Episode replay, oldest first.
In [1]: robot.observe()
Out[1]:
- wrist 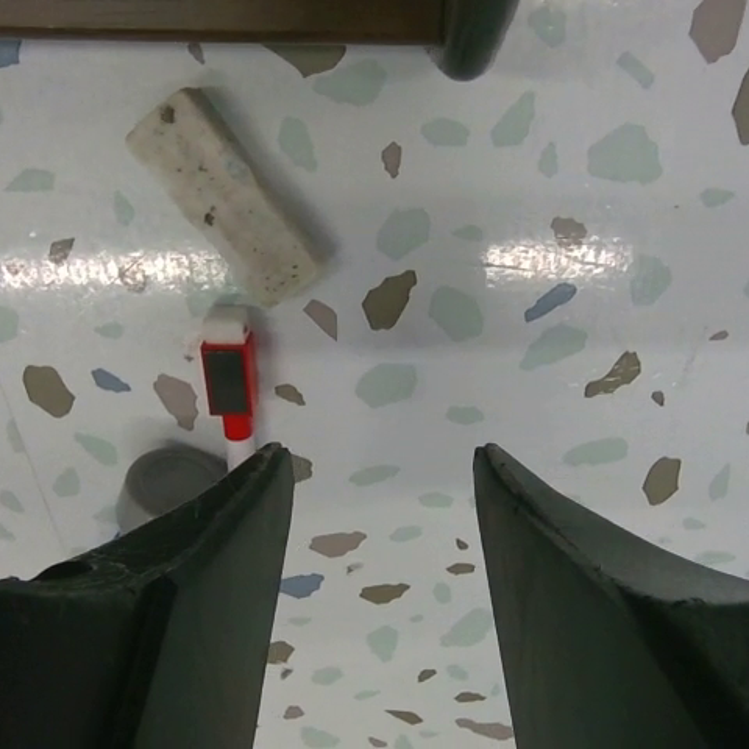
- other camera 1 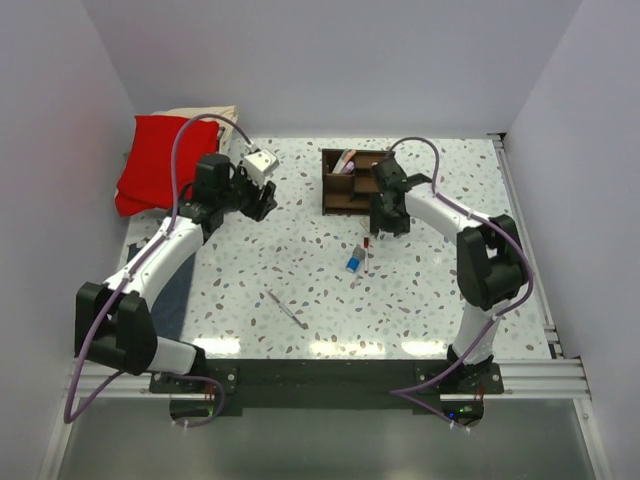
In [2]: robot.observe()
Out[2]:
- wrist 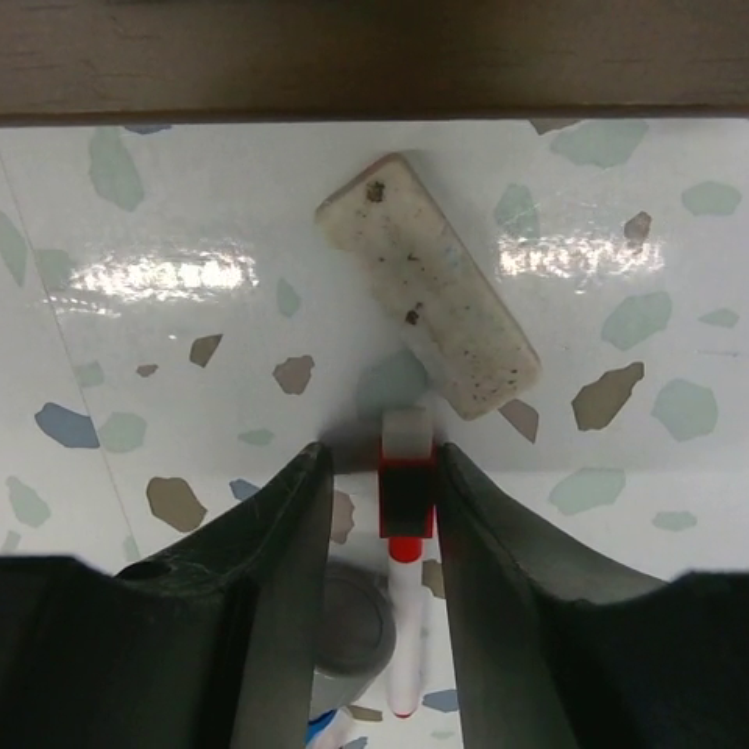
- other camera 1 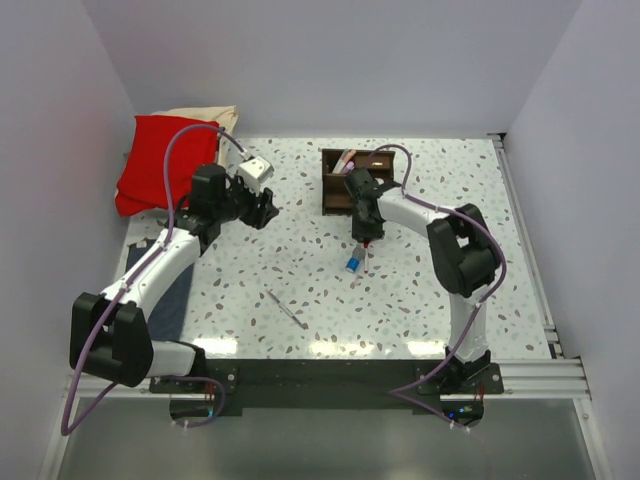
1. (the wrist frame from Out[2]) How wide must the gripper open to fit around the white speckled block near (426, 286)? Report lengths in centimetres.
Roughly 1.9 centimeters
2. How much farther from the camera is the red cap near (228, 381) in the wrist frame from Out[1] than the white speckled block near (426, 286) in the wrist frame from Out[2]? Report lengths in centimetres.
6.0 centimeters
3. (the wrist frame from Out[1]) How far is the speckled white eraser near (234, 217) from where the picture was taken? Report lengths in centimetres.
Roughly 15.3 centimeters
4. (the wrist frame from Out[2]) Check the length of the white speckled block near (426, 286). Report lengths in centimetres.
Roughly 5.5 centimeters
